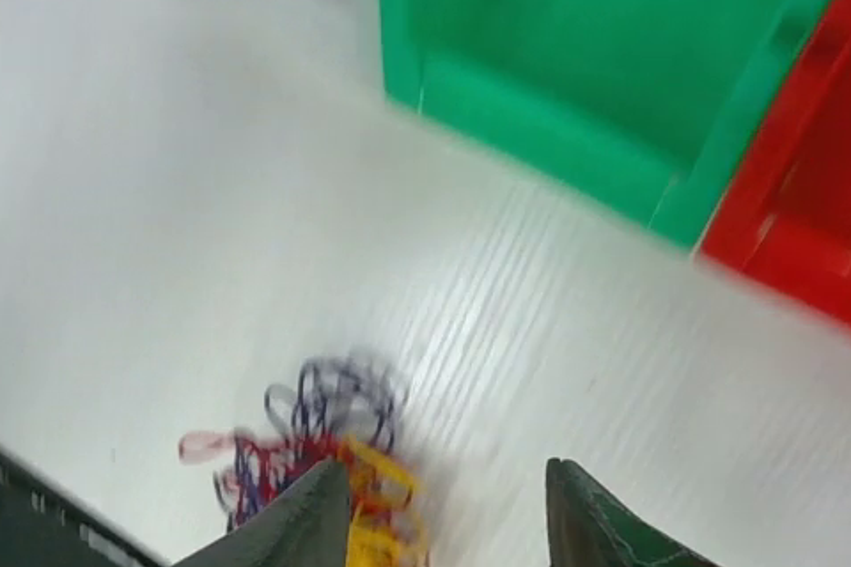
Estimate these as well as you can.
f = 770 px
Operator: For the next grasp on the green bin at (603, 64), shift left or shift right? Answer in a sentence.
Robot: To reach the green bin at (603, 64), the hand has to go right.
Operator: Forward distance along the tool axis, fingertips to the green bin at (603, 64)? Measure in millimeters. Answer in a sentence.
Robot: The forward distance from the fingertips along the gripper's pointing direction to the green bin at (603, 64) is 178 millimeters.
